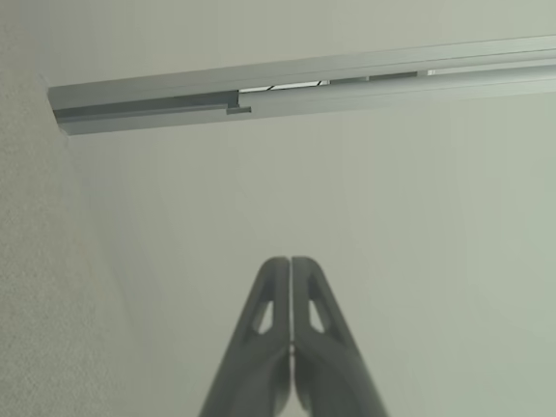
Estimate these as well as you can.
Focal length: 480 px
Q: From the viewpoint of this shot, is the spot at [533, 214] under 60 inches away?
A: yes
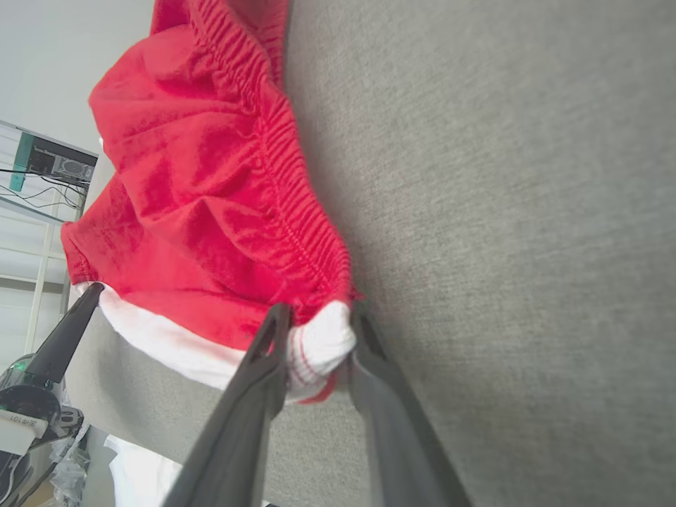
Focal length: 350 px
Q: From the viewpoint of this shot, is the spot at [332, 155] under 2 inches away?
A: no
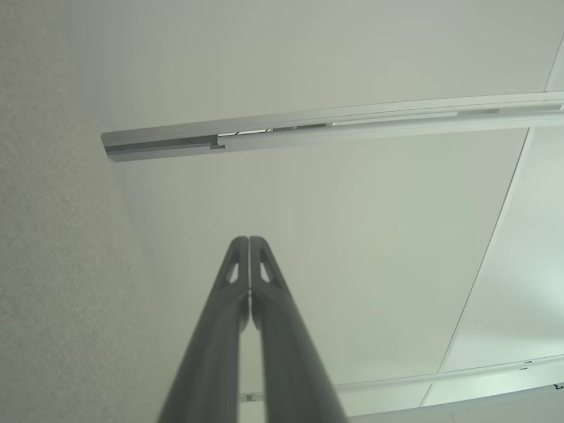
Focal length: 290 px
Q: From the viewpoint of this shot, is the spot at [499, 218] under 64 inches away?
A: yes
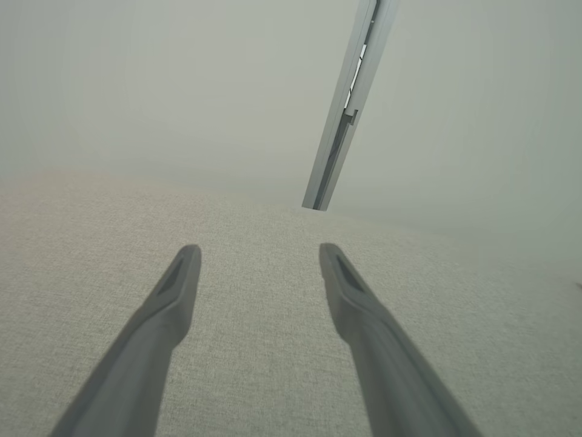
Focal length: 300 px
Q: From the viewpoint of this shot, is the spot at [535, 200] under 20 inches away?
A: no
